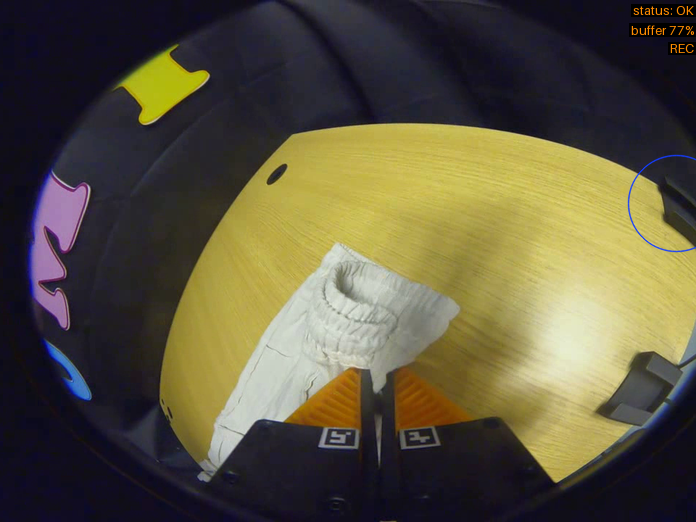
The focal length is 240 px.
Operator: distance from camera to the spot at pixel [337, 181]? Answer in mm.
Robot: 293
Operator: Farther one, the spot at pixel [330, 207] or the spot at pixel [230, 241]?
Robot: spot at pixel [230, 241]
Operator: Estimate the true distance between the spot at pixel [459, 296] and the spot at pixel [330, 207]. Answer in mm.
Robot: 190
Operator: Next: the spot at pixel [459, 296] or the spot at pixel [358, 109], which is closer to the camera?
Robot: spot at pixel [459, 296]
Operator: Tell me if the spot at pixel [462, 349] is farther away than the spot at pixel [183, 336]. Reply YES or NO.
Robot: NO
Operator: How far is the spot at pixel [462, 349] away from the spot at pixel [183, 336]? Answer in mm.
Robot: 523
